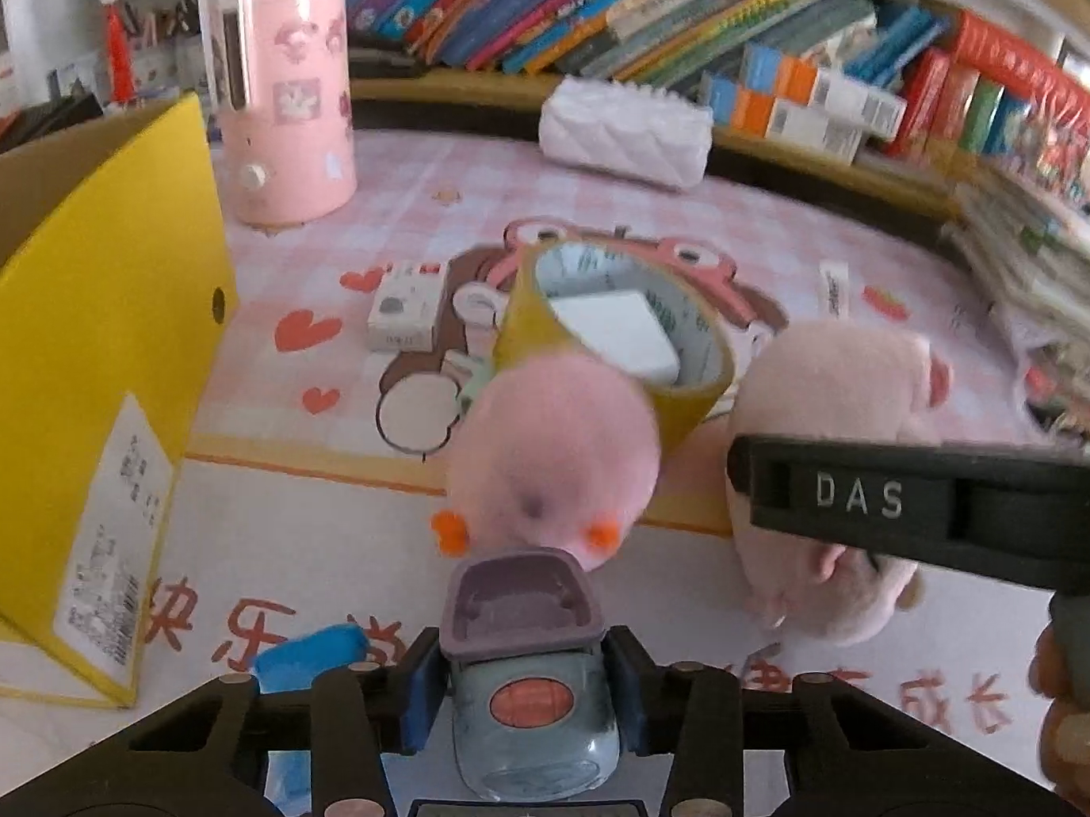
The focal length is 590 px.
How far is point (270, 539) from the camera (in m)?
0.191
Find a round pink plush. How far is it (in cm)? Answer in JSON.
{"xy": [551, 458], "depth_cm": 13.2}
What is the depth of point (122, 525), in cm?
15.5
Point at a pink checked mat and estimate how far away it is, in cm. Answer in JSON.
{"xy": [805, 213], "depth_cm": 40.6}
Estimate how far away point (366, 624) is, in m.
0.177
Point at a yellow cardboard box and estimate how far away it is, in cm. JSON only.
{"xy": [53, 394], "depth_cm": 11.5}
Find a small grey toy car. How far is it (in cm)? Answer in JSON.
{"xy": [528, 712], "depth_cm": 11.1}
